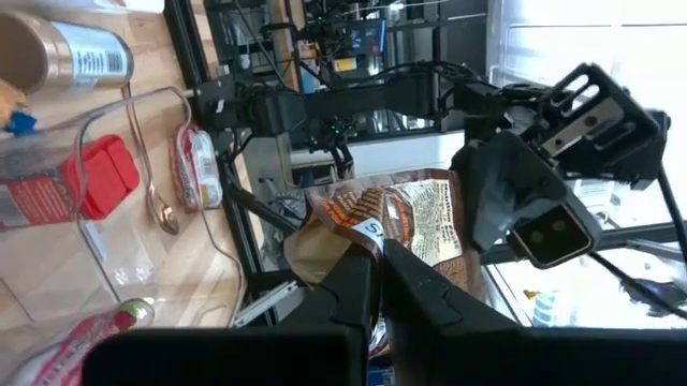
I need to know if pixel 513,52 is closer than 800 cm to the camera. Write 1 for yes and 0 for no.
1
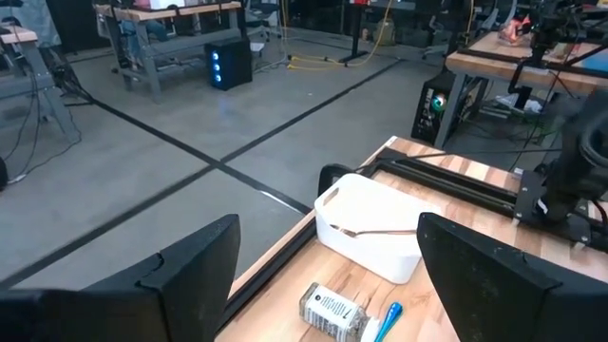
I need to know if pixel 193,117 is closer than 600 cm to the camera. Write 1 for yes and 0 for no.
1
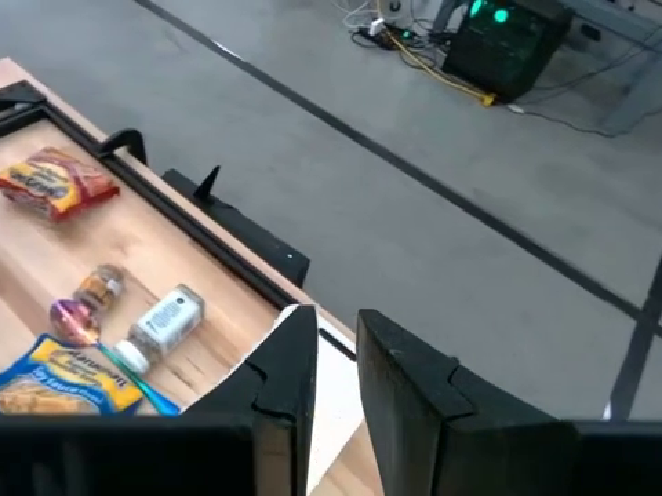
I need to know if pixel 360,50 is closer than 100 cm to the camera. Write 1 for yes and 0 for no.
0
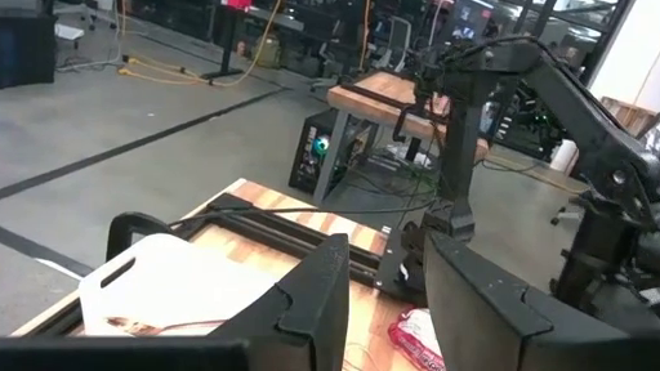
I need to know if pixel 177,83 is closer than 200 cm to the camera. Write 1 for yes and 0 for no.
0
